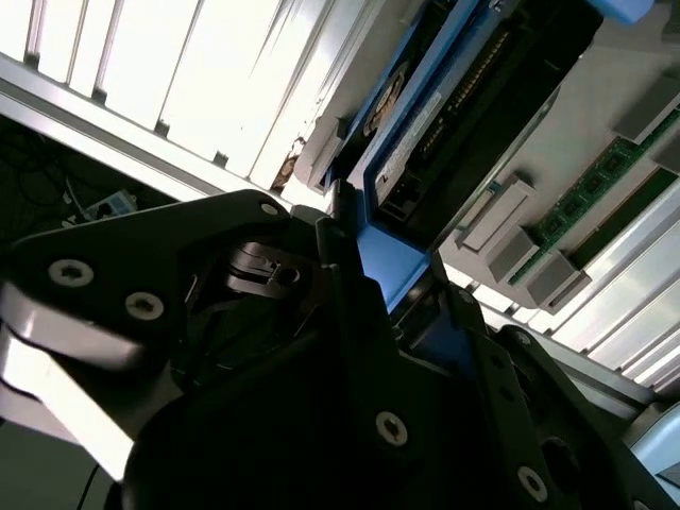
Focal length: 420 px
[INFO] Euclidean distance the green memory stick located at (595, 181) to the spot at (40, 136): 1.302 m
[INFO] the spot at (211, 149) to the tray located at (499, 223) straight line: 0.190 m
